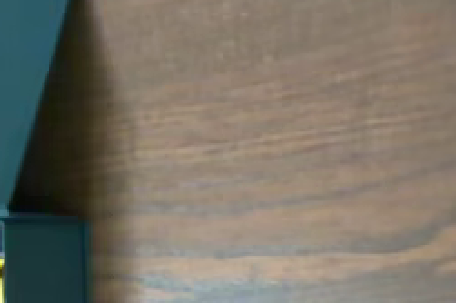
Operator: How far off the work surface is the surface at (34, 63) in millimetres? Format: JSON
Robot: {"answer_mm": 47}
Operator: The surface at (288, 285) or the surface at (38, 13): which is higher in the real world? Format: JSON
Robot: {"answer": "surface at (38, 13)"}
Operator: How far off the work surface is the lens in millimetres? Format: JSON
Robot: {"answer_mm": 338}
